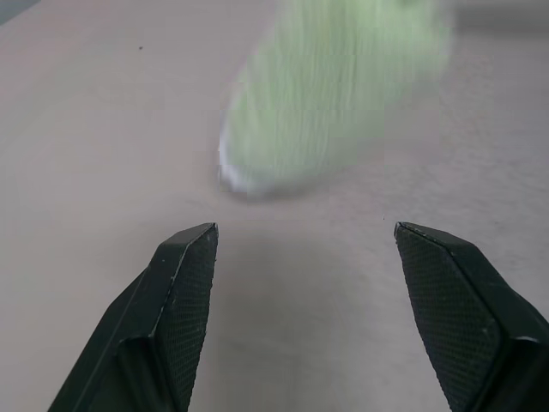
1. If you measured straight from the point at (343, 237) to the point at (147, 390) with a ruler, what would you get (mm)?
149 mm
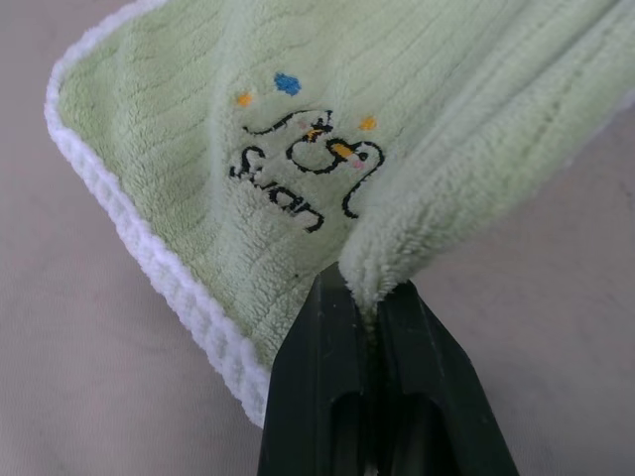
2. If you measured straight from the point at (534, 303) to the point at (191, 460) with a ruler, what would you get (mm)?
125 mm
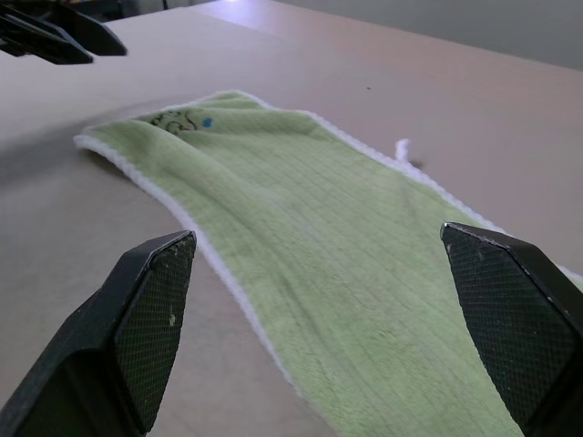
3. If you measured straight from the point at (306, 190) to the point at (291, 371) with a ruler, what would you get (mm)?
152 mm
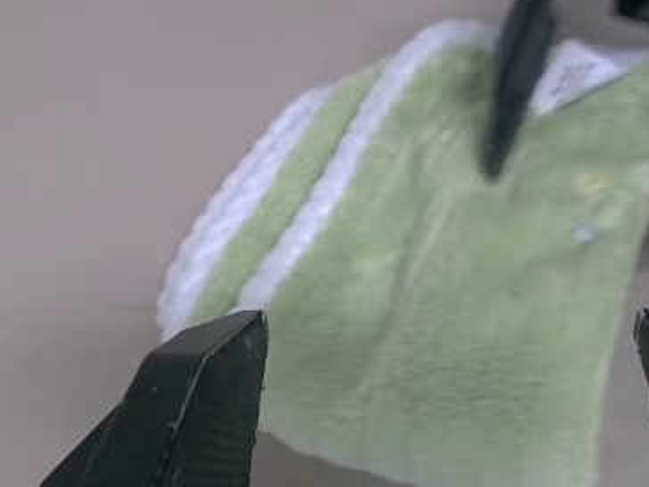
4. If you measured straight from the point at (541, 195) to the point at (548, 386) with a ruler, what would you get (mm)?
61 mm
